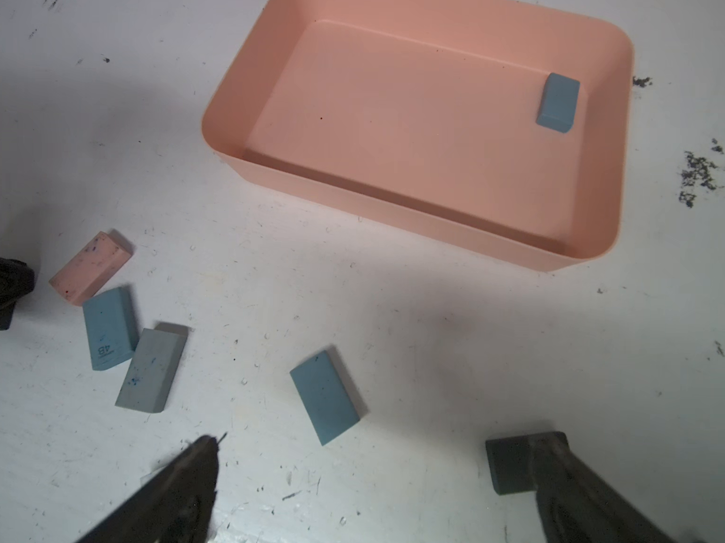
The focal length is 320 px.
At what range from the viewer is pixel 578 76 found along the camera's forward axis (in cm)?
25.7

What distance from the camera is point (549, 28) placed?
9.50 inches

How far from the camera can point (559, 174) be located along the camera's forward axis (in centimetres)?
23.4

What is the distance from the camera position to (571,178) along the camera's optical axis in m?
0.233

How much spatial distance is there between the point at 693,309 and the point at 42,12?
597 millimetres

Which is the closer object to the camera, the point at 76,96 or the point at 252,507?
the point at 252,507

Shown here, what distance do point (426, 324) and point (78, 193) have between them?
0.278 m

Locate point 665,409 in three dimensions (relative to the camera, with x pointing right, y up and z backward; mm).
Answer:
(185, -78, -185)

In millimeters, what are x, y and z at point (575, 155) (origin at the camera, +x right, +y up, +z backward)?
(165, 83, -239)

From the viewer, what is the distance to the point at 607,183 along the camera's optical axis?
0.653 feet

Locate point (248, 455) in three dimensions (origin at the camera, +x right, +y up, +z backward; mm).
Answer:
(-67, -102, -191)

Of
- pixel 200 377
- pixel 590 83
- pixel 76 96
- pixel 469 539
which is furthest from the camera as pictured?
pixel 76 96

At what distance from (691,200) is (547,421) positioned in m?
0.192

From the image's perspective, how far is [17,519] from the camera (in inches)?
7.36

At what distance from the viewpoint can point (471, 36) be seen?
0.265 m

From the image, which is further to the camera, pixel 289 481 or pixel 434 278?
pixel 434 278

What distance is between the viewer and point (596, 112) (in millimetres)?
236

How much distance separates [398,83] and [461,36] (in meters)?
0.066

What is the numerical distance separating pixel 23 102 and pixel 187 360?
0.876ft

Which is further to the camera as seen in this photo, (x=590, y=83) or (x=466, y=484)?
(x=590, y=83)

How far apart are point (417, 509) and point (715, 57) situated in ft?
1.374

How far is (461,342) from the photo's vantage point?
203 mm

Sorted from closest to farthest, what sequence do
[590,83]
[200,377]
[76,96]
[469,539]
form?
[469,539]
[200,377]
[590,83]
[76,96]
